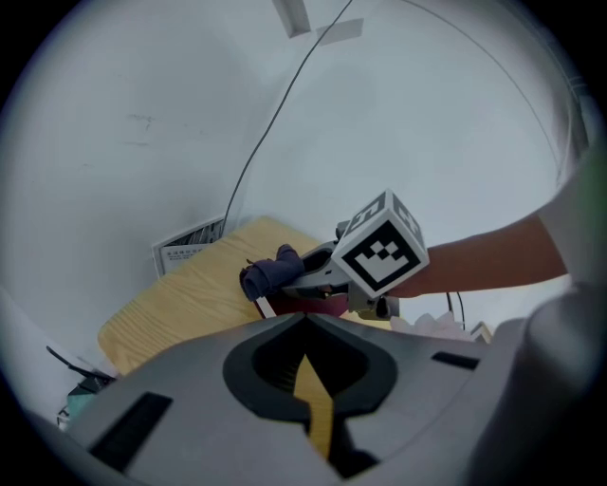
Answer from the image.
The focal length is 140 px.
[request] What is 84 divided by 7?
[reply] It is 12
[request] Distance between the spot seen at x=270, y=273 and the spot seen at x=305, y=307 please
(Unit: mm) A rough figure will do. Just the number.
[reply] 91
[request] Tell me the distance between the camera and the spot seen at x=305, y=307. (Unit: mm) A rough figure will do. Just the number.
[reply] 222
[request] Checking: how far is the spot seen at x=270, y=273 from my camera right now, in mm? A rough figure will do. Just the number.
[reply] 177
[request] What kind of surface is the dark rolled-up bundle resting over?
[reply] It is over a light wooden tabletop next to a pale wall.
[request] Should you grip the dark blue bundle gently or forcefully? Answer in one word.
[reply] Gently
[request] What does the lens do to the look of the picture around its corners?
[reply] Fisheye distortion with dark corners
